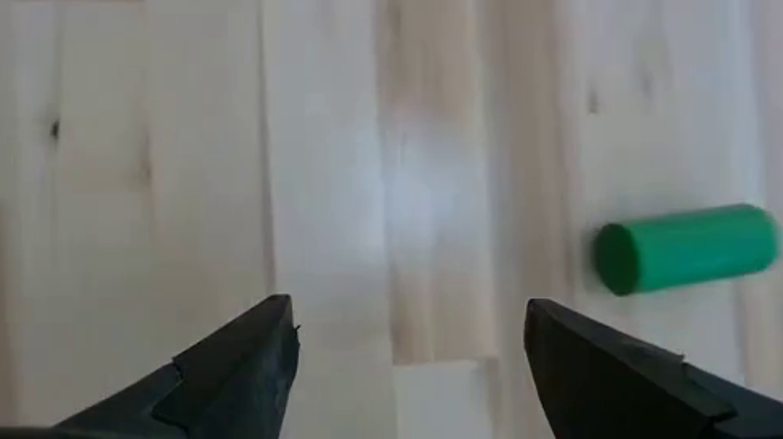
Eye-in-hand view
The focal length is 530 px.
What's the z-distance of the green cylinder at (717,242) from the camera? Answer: Around 0.198 m.
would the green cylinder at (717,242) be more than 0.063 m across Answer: No.
